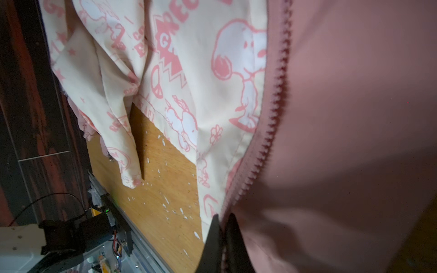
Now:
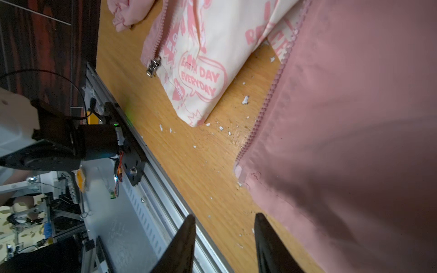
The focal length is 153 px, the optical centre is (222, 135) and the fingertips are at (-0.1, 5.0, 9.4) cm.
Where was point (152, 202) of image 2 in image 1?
[143, 265]
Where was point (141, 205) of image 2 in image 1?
[136, 270]
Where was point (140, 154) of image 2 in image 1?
[124, 226]
